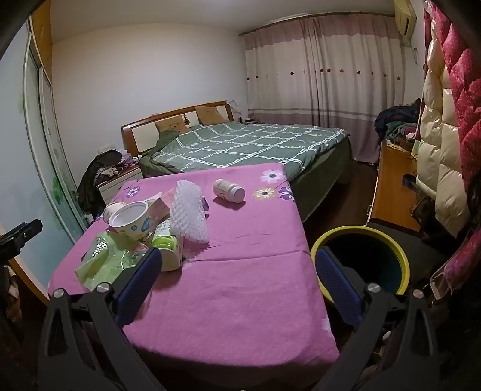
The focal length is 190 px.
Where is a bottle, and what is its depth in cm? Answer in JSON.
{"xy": [231, 192], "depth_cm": 45.1}
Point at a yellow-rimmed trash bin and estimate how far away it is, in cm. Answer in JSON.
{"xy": [363, 249], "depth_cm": 37.6}
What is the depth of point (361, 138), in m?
2.291
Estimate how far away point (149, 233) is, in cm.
34.8
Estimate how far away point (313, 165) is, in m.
1.180
